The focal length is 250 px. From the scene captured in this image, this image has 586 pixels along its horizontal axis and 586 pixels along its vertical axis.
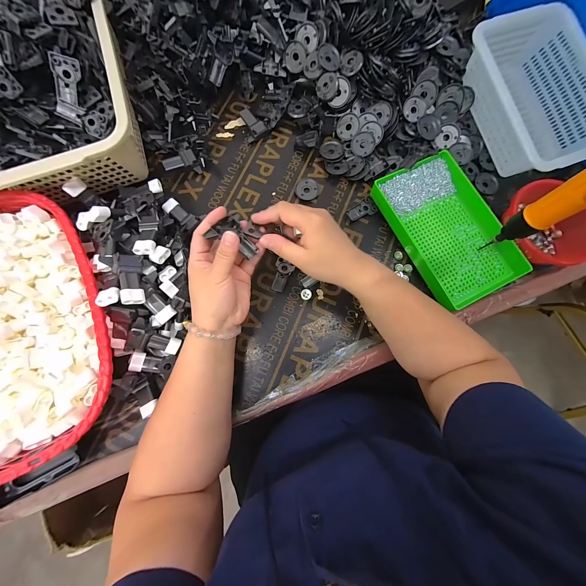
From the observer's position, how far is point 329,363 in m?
0.391

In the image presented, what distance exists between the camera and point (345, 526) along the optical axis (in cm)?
20.1

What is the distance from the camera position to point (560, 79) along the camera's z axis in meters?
0.446

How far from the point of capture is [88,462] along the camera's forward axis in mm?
346

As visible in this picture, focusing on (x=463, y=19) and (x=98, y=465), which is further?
(x=463, y=19)

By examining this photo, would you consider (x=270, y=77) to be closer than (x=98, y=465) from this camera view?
No

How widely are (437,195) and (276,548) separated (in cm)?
52.1

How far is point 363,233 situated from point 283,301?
186mm

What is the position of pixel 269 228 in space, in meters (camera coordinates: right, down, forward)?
(-0.030, -0.082, 0.318)

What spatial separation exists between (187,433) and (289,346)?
6.89 inches

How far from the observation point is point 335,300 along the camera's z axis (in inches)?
16.33

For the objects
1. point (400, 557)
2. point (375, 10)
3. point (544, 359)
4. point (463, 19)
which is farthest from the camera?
point (544, 359)

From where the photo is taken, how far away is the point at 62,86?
1.172 ft

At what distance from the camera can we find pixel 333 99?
0.448m

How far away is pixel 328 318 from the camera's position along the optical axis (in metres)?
0.409

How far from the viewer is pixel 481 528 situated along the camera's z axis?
16.7cm

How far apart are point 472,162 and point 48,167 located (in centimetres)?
66.3

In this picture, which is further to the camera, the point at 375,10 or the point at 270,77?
the point at 270,77

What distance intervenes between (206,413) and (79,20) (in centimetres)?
57.0

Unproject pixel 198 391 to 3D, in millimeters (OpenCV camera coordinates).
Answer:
(-113, 117, 301)

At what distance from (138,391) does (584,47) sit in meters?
0.886

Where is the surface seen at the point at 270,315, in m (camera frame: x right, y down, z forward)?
(-0.037, 0.037, 0.407)

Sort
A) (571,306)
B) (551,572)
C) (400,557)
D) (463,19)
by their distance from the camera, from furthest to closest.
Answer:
(571,306) → (463,19) → (400,557) → (551,572)
